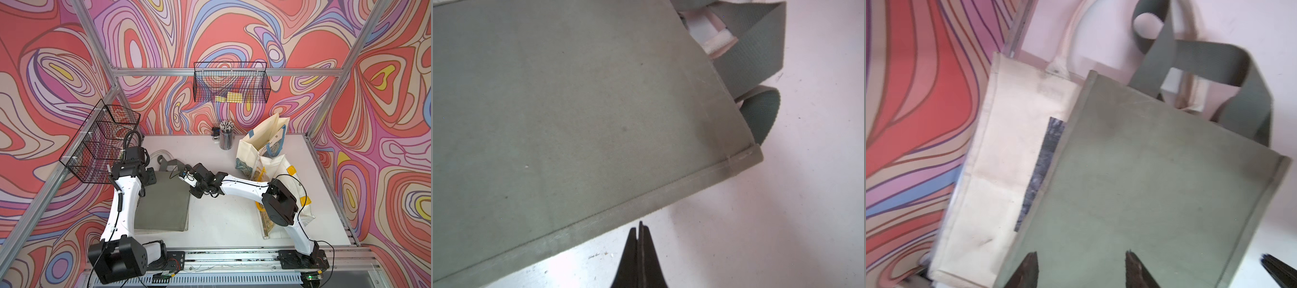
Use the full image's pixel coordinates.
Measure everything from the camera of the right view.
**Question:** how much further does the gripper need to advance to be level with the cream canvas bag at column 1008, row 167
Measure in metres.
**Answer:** Still 0.178 m.

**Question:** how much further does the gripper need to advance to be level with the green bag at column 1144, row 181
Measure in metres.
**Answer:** Still 0.139 m.

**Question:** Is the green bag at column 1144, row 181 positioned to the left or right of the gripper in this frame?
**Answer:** Pretty sure it's right.

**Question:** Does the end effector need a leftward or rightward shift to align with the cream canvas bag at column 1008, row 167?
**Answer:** Left!

